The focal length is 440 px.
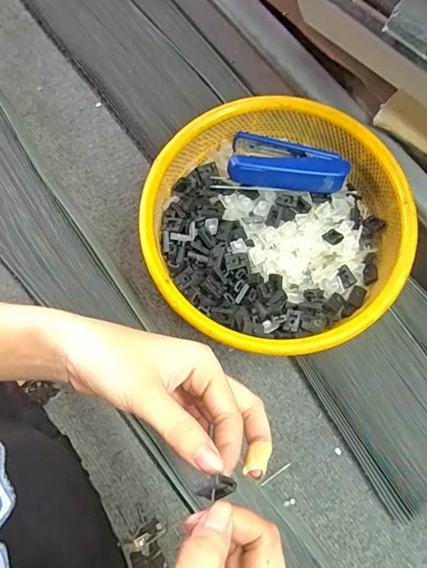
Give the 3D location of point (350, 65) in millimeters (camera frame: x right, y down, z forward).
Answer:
(141, -225, 457)

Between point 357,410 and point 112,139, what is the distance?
15.52 inches

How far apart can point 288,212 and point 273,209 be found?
0.01 m

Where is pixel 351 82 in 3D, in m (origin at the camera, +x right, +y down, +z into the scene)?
(0.146, -0.212, 0.467)

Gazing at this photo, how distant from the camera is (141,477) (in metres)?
0.41

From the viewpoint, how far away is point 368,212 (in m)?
0.43

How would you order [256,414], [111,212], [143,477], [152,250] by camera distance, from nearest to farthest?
[256,414] → [152,250] → [143,477] → [111,212]

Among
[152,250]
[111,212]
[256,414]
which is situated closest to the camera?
[256,414]

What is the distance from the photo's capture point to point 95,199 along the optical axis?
0.49 metres

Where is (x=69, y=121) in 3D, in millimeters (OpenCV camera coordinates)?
(-170, -191, 521)

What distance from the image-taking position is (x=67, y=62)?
0.55 meters

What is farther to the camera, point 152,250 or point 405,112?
point 405,112

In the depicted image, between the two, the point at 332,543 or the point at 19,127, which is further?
the point at 19,127

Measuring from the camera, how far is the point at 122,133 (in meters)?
0.52

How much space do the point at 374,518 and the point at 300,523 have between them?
69 millimetres

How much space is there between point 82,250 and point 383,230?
0.955 feet

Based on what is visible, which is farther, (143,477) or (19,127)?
(19,127)

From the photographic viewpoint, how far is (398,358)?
42.5cm

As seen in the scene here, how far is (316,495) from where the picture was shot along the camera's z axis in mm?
412

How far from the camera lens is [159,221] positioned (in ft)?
1.34

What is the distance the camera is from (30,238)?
46.0 cm

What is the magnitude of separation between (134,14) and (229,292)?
401 mm

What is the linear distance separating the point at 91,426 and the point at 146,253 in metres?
0.18
